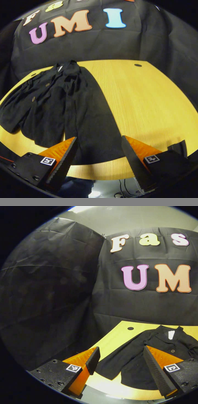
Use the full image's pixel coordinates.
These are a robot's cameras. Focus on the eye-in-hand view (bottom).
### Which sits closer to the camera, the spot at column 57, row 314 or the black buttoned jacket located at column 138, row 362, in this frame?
The black buttoned jacket located at column 138, row 362, it seems.

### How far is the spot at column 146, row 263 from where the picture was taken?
Its depth is about 64.7 cm.

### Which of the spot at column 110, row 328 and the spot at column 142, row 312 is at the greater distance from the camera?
I think the spot at column 110, row 328.

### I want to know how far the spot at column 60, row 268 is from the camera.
Roughly 62.1 cm from the viewpoint.

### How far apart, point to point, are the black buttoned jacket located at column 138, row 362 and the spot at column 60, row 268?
Estimated: 86.5 cm.

